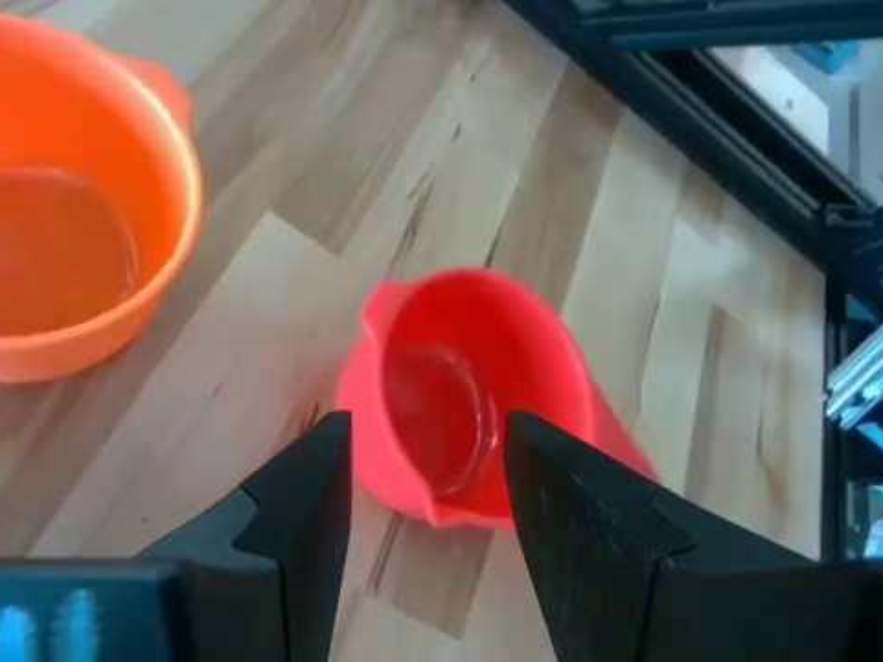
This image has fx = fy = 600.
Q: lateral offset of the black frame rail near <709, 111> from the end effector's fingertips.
Right by 18.5cm

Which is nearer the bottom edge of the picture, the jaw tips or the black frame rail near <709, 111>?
The jaw tips

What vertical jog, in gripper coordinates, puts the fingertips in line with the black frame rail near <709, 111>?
Up by 6.2cm

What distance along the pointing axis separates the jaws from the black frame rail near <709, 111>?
About 28.2cm

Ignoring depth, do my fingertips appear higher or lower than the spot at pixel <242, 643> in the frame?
Higher

